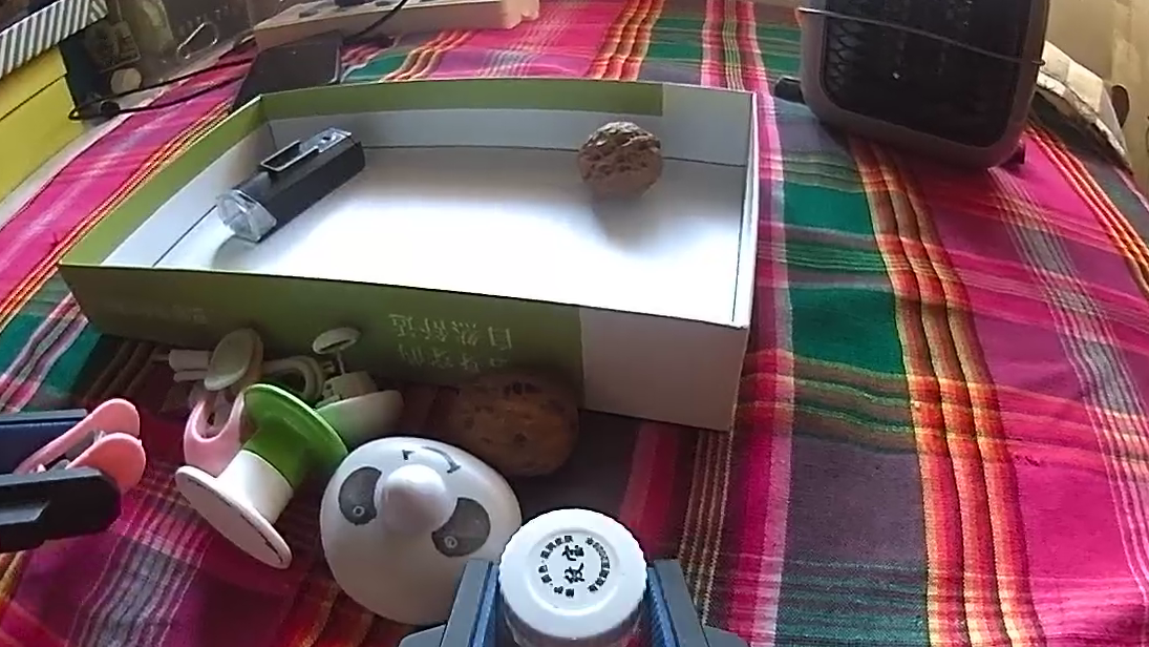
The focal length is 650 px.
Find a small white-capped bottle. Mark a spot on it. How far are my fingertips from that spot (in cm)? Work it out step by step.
Where the fingertips would meet: pixel (571, 595), depth ≈ 12.9 cm
Small white-capped bottle: pixel (571, 585), depth ≈ 11.2 cm
Ahead = object depth - fingertip depth = 11.2 - 12.9 = -1.7 cm
Right of the fingertips ≈ 0.0 cm
Down from the fingertips ≈ -0.7 cm
Distance = sqrt(ahead^2 + right^2 + down^2) = sqrt((-1.7)^2 + 0.0^2 + (-0.7)^2) = 1.8 cm
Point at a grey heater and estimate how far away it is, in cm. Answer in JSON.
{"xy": [922, 23], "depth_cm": 21.2}
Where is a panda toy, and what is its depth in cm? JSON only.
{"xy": [419, 527], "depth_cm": 12.7}
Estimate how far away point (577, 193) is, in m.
0.238
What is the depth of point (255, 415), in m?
0.144
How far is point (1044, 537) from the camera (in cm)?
13.2
